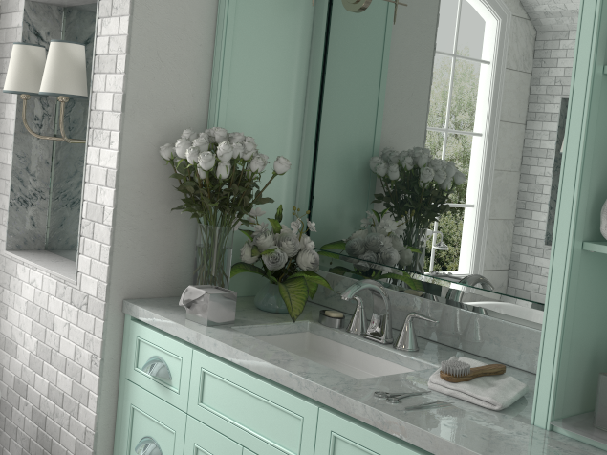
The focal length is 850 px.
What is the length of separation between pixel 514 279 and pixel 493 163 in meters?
0.37

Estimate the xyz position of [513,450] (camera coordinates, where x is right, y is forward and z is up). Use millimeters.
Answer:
(457, 1886, -485)

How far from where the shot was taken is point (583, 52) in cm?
198

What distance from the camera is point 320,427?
87.8 inches

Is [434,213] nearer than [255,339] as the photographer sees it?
No

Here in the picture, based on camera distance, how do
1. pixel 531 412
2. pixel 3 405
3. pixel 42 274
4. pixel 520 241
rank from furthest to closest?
pixel 3 405, pixel 42 274, pixel 520 241, pixel 531 412

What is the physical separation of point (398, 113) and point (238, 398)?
3.80 feet

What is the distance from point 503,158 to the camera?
8.75 feet

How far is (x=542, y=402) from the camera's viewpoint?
206 centimetres

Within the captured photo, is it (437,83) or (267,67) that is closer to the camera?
(437,83)

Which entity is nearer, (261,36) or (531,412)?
(531,412)

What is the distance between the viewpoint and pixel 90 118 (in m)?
3.08

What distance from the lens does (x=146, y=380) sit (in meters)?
2.90

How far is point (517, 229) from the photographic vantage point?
8.62 feet

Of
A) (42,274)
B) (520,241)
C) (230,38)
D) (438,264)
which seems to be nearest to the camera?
(520,241)

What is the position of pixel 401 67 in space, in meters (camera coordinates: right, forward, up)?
(0.34, 2.99, 0.57)

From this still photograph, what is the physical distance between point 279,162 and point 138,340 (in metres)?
0.79

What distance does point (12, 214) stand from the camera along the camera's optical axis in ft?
12.0

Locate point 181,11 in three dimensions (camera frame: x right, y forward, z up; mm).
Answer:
(-439, 2998, 774)

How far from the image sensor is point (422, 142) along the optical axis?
2.92m

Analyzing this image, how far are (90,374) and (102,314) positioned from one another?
24 cm

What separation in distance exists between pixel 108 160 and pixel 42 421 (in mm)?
1127

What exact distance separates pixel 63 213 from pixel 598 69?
95.5 inches
